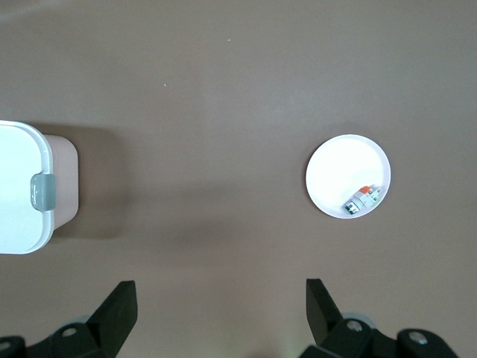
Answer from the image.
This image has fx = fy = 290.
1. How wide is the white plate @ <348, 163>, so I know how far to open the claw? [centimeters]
18
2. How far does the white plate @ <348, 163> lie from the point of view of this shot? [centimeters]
64
